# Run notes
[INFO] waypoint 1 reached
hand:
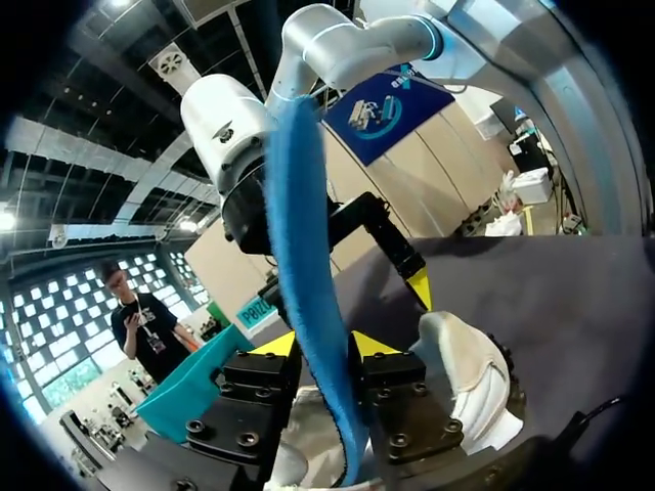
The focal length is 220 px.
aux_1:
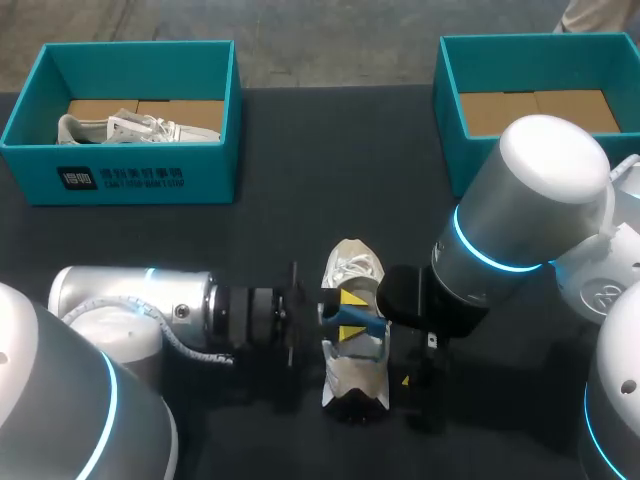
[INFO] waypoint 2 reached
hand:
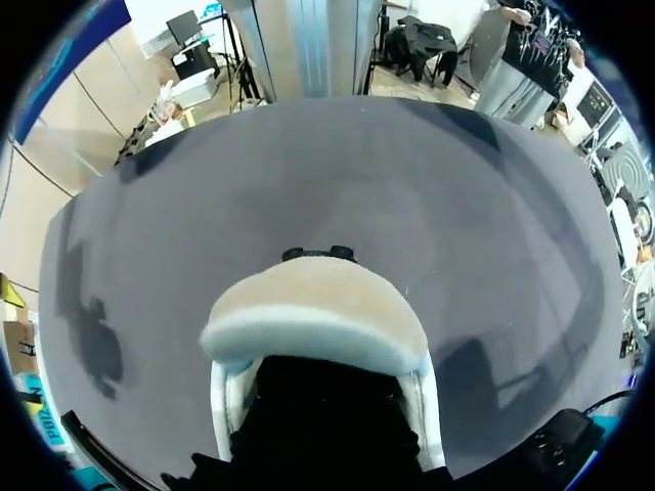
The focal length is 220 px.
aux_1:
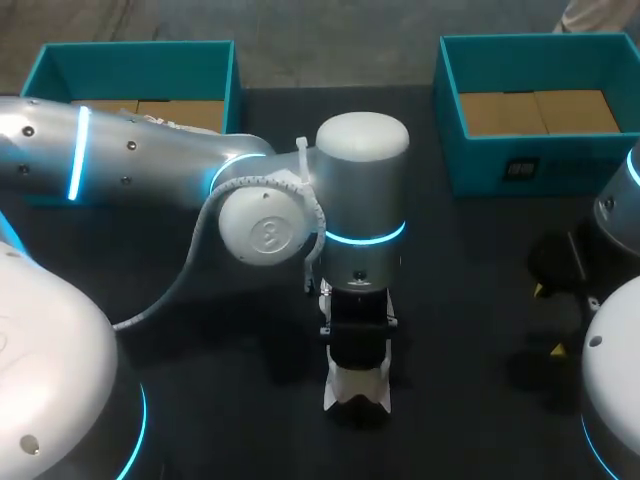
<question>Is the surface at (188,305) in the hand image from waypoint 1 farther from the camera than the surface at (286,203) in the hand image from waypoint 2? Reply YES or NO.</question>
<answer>YES.</answer>
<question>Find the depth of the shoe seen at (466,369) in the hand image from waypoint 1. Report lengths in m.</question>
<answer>0.07</answer>
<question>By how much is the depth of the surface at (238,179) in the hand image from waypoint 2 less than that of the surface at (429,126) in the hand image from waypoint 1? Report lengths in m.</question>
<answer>1.74</answer>
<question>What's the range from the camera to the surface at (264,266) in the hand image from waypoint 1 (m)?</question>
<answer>2.37</answer>
